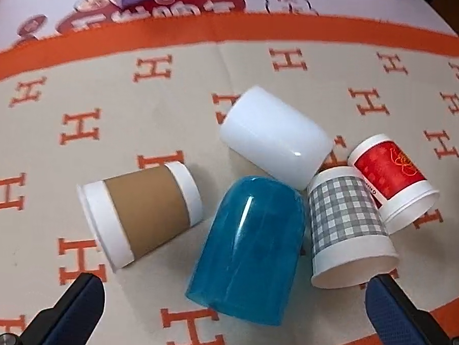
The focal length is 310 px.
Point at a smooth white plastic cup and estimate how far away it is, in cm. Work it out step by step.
Location: (273, 136)
Edge pixels: (231, 107), (320, 168)
Apparent size = √((320 - 231)² + (168 - 107)²) = 108 px
True size ≈ 9.3 cm
Distance = focal length · true size / apparent size = 310 · 9.3 / 108 = 26.7 cm
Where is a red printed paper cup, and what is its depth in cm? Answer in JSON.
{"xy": [393, 177], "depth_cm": 24.3}
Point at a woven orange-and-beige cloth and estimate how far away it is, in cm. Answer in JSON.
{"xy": [28, 128], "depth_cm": 30.8}
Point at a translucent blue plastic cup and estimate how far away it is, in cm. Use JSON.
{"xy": [250, 250], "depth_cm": 21.4}
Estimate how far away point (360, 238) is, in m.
0.207
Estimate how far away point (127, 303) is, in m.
0.237
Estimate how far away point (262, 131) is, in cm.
26.5
